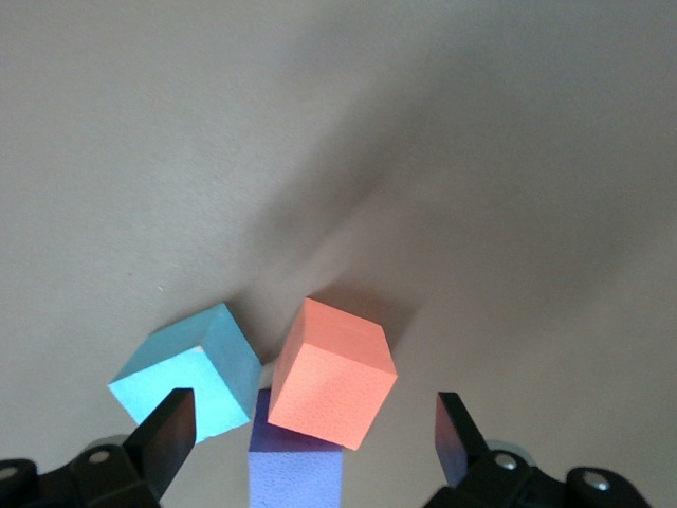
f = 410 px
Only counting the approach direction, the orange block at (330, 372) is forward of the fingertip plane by 7 cm.
